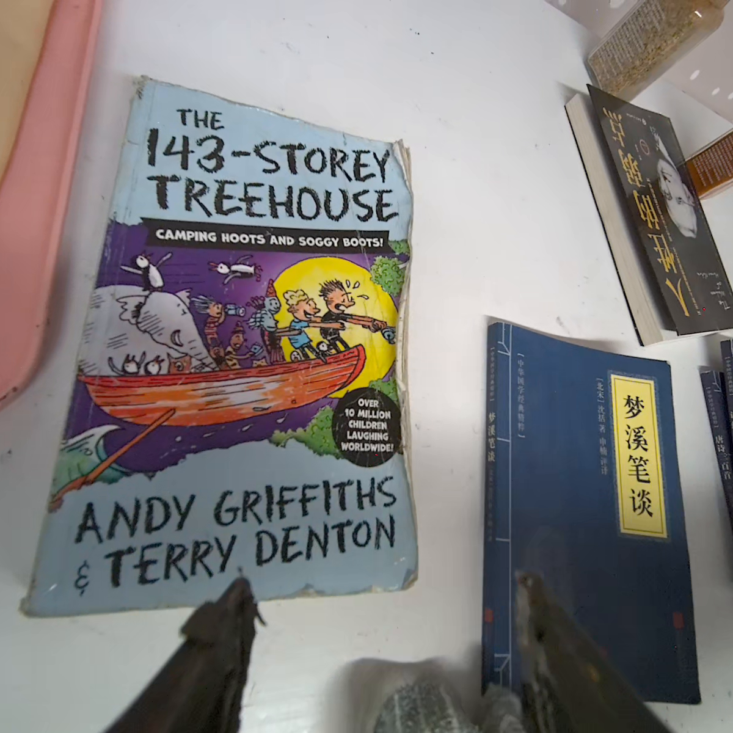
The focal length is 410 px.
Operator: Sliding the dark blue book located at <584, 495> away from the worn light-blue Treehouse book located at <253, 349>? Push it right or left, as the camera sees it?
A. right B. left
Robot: A
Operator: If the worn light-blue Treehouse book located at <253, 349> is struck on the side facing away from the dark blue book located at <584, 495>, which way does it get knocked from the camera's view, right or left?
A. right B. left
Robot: A
